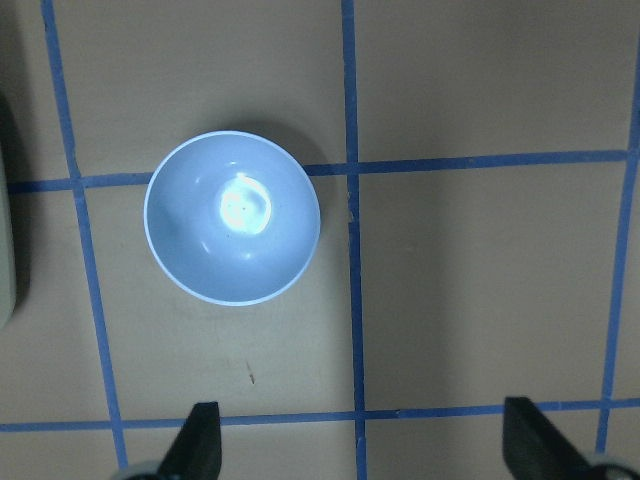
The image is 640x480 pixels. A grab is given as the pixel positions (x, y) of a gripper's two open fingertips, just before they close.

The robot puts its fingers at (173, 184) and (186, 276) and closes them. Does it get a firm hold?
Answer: No

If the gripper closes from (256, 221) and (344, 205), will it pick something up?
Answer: Yes

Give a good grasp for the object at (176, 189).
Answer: [[167, 145], [218, 194]]

